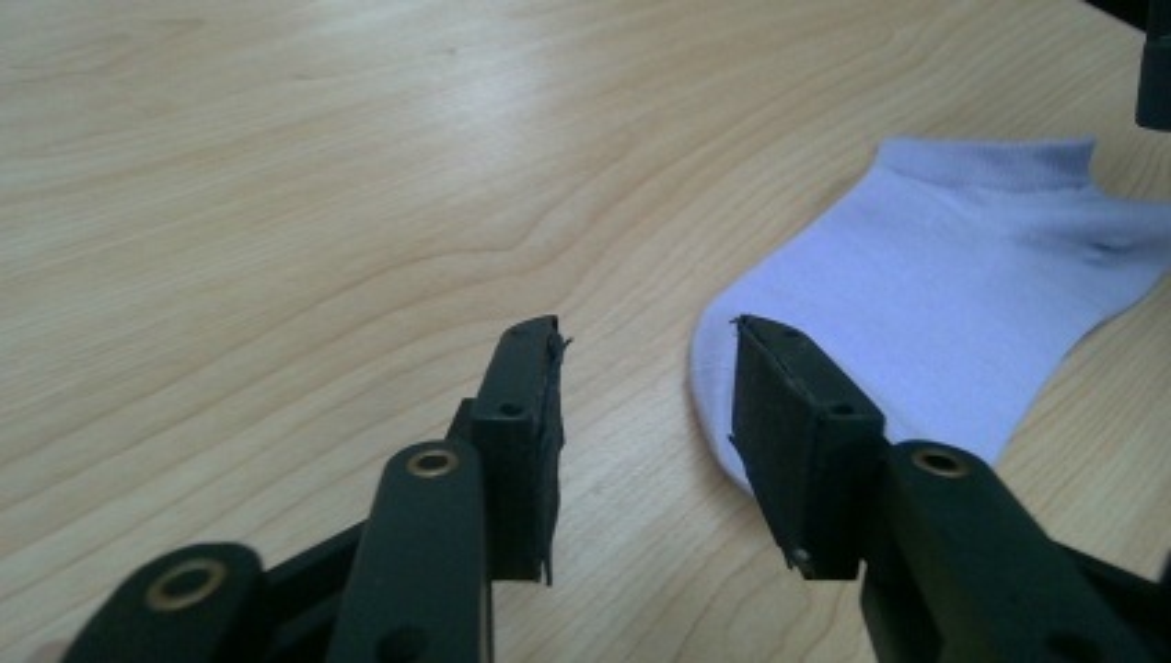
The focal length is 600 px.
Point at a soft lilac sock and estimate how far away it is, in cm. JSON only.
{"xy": [970, 261], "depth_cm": 19.4}
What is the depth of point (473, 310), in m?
0.167
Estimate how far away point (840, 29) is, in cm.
27.0
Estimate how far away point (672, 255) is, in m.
0.185
